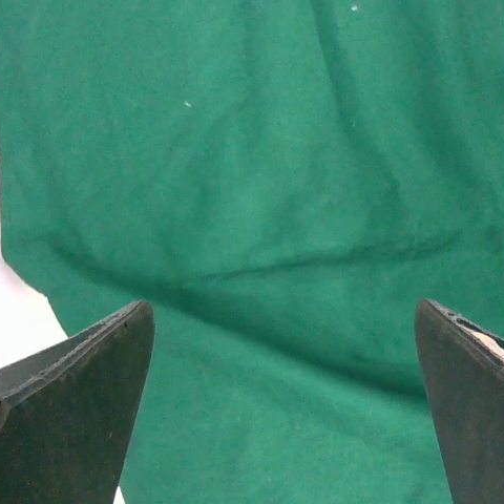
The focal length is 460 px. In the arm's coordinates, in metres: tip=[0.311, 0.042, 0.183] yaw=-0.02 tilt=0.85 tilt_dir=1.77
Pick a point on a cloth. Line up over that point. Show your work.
Cloth: at (291, 165)
Where the gripper would land: (341, 265)
Offset right in the image ≈ -0.034 m
Offset up in the image ≈ 0.069 m
Image right, in the arm's axes = (cos(yaw), sin(yaw)) = (cos(-0.02), sin(-0.02)) = (1.000, -0.020)
Image up, in the arm's axes = (-sin(yaw), cos(yaw)) = (0.020, 1.000)
Move = offset right × image right + offset up × image up = -0.034 × (1.000, -0.020) + 0.069 × (0.020, 1.000) = (-0.033, 0.070) m
New position = tip + move = (0.311, 0.042) + (-0.033, 0.070) = (0.278, 0.112) m
Length of the move = √((-0.033)² + 0.070²) = 0.077 m
Lined up before moving (within 0.02 m)? 0.077 ≥ 0.02, so no
